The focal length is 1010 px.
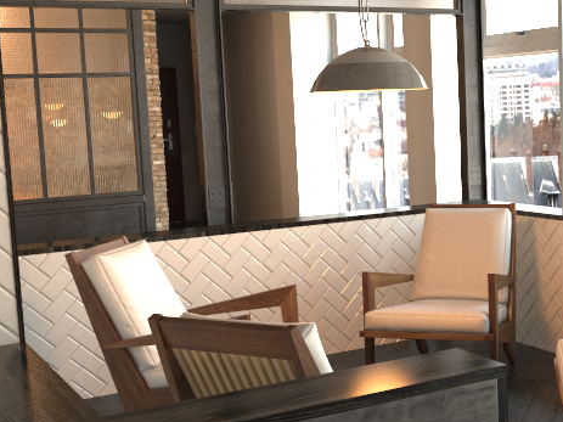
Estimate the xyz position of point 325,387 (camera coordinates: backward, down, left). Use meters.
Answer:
(-2.46, 0.42, -0.11)

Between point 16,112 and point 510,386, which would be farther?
point 16,112

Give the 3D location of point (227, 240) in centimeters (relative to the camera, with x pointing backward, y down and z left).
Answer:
(-589, 17, 28)

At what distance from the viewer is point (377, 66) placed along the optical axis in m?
4.14

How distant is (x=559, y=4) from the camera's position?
7.11 m

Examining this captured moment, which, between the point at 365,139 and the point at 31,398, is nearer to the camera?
the point at 31,398

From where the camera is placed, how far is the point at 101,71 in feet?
24.2

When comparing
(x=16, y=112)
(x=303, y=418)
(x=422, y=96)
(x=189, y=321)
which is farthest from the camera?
(x=422, y=96)

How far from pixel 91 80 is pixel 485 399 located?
5.35 metres

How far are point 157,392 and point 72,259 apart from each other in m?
0.69

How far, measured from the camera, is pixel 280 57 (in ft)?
35.7

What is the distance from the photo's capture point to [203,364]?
10.2 feet

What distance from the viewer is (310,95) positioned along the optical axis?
423 inches

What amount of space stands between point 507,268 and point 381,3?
240 centimetres

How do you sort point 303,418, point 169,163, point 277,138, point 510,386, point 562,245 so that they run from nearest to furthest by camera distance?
1. point 303,418
2. point 510,386
3. point 562,245
4. point 277,138
5. point 169,163

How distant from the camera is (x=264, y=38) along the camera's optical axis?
39.8 feet

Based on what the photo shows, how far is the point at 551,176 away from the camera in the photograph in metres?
7.52

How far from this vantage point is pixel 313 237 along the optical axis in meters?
6.08

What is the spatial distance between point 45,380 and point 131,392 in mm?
1867

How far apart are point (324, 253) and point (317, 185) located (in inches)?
187

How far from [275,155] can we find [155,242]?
6.49 meters

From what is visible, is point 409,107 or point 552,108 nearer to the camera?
point 552,108

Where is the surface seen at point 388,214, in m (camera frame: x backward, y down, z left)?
(-6.27, 0.02, -0.67)
